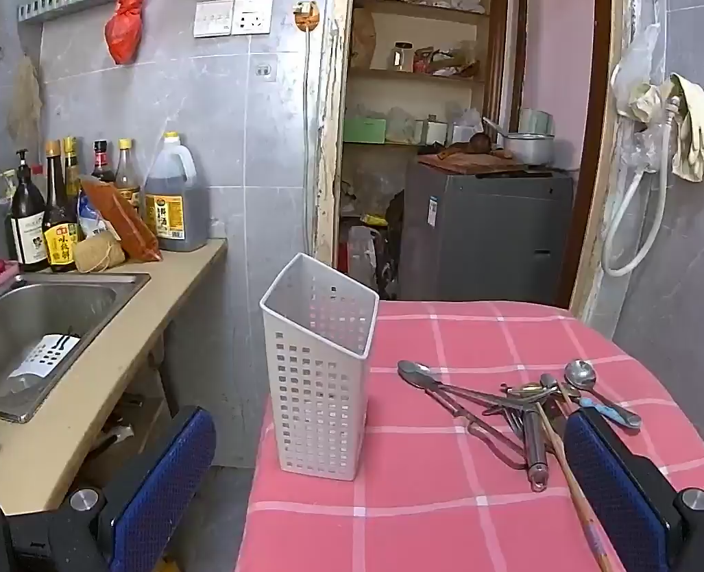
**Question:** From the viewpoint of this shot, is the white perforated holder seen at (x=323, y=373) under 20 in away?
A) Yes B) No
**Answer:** A

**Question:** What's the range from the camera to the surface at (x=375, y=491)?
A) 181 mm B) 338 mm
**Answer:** B

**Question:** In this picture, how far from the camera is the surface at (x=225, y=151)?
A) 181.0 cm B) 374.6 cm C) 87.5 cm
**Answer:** C

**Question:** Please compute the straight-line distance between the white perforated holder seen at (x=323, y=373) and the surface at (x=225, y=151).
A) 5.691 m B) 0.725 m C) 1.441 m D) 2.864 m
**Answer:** B

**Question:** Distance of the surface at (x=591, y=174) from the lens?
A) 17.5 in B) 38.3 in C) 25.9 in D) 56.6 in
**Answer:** B

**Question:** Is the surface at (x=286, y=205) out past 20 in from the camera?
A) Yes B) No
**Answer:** A

